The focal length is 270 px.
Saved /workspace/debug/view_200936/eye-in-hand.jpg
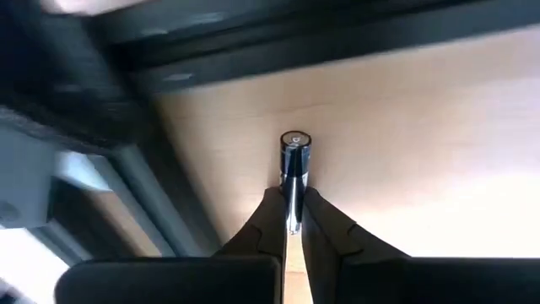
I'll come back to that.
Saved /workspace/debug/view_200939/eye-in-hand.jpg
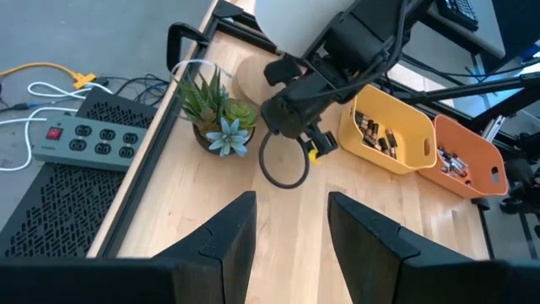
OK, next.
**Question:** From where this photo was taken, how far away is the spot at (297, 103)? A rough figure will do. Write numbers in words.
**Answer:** thirty-four centimetres

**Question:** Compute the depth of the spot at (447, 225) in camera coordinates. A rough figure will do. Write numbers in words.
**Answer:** sixty centimetres

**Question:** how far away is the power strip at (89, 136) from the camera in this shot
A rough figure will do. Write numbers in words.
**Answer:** sixty-three centimetres

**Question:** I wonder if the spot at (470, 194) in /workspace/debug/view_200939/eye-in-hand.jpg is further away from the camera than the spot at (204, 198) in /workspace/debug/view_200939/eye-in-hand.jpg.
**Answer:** yes

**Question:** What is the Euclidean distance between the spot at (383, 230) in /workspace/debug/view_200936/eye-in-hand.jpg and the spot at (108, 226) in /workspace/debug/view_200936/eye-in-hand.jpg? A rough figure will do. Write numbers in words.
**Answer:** thirteen centimetres

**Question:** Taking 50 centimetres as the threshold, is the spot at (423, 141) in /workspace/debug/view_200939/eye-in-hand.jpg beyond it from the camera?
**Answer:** yes

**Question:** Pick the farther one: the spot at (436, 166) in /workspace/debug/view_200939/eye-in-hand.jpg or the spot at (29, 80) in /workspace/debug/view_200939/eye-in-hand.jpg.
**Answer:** the spot at (29, 80) in /workspace/debug/view_200939/eye-in-hand.jpg

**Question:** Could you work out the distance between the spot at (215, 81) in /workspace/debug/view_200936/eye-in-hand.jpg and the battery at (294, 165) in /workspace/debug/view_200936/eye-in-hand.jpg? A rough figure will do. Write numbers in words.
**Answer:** four centimetres

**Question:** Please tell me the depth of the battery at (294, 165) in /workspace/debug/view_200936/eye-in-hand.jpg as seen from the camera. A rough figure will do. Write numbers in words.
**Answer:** nine centimetres

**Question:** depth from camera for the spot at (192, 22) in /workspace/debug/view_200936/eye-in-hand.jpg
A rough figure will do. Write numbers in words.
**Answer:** seven centimetres

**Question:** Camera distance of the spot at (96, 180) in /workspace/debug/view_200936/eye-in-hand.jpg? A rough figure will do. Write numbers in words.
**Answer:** nine centimetres

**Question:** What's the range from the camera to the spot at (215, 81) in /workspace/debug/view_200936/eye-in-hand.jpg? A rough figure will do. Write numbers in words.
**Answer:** eight centimetres

